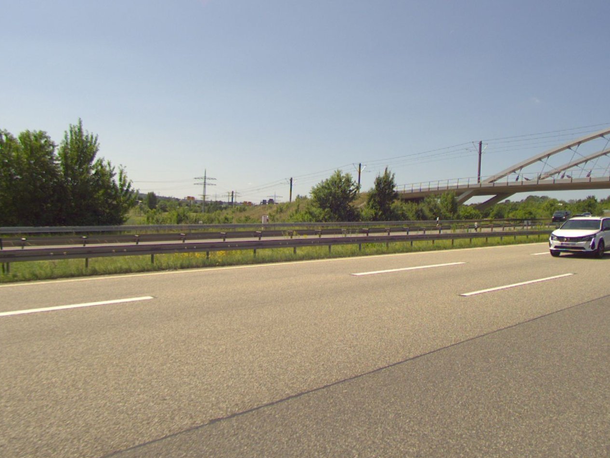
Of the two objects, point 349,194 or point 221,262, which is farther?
point 349,194

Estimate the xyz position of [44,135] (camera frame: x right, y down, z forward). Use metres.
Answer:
(-16.97, -5.84, 30.15)

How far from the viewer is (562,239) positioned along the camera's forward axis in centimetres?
2002

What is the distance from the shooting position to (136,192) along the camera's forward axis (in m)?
34.0

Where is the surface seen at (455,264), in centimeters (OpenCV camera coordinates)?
(497, 112, 1610)

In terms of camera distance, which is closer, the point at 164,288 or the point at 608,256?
the point at 164,288

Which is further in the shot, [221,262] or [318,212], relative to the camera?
[318,212]

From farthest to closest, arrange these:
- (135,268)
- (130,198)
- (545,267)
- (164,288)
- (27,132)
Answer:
1. (130,198)
2. (27,132)
3. (545,267)
4. (135,268)
5. (164,288)

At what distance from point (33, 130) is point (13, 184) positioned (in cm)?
366

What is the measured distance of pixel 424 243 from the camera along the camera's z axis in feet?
87.5

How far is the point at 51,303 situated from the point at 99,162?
1000 inches

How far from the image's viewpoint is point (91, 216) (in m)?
31.9

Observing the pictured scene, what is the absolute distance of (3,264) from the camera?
12191 mm

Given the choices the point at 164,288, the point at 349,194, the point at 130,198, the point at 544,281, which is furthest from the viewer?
the point at 349,194

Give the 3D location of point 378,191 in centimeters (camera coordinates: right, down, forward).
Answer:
(810, -405, 5357)

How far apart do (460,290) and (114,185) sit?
94.5ft

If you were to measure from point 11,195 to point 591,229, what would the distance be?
30.1 metres

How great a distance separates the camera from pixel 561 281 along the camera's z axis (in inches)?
462

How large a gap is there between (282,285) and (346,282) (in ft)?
5.22

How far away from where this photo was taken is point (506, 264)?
16.2 metres

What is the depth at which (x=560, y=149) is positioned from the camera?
65376 mm

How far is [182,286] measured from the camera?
35.6ft

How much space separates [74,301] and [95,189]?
25.6 meters
